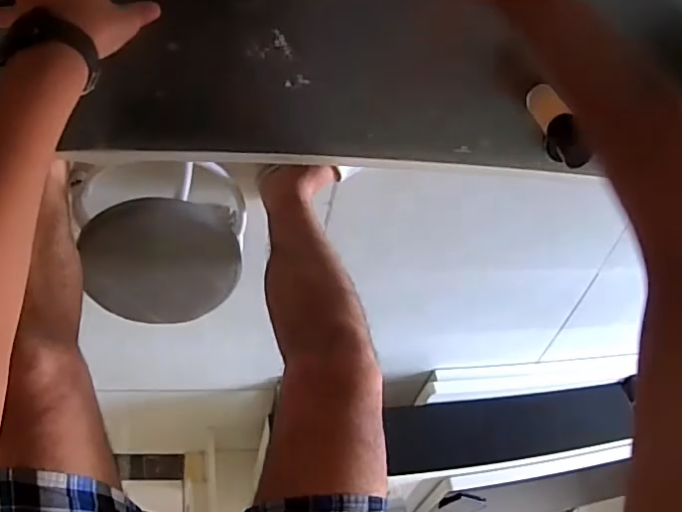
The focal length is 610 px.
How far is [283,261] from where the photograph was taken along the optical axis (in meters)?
0.886

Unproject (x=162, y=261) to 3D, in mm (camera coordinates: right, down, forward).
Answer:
(-280, 9, 934)

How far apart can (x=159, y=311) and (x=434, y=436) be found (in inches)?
40.04

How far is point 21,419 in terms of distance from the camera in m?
0.526

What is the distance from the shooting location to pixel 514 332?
168.5 cm

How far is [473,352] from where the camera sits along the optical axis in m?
1.690

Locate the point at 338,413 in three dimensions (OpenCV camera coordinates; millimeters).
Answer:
(0, 169, 646)

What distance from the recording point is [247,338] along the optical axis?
1.570 meters

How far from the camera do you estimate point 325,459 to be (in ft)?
2.044

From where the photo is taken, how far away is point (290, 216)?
0.965 meters

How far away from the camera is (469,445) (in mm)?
1729

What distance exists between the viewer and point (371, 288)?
159.1cm

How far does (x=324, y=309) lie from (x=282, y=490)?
0.233 meters

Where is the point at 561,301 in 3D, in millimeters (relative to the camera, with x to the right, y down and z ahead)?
(642, 129, 1684)
